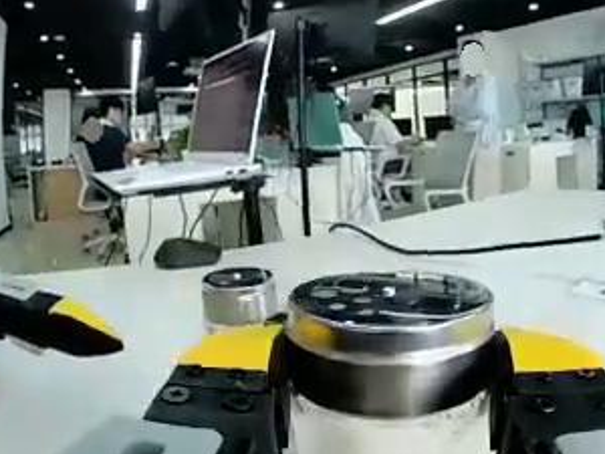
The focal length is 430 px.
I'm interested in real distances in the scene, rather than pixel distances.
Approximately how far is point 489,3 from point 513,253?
18.244ft

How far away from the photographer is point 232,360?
9.5cm

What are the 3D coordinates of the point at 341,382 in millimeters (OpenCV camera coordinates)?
(7, 36, 93)

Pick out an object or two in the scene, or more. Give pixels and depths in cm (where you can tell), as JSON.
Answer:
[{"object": "black cable", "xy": [468, 251]}, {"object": "small jar", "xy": [243, 295], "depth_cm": 23.1}]

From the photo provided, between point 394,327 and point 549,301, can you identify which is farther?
point 549,301

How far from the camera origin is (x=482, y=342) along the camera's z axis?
0.092 metres

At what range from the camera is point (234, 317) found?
23.1cm

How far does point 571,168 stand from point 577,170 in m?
0.212

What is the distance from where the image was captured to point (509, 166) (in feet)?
9.860

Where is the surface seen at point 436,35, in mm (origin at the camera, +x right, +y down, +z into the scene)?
(1816, -2643, 5261)

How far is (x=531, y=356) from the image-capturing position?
0.282 feet

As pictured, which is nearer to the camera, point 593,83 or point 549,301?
point 549,301

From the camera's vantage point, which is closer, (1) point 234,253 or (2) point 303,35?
(1) point 234,253

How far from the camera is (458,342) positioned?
0.088 meters

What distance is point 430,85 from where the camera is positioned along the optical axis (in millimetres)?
5495

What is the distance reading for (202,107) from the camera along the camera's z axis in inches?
36.61

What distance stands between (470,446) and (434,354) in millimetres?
149

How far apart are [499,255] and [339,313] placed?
0.477m
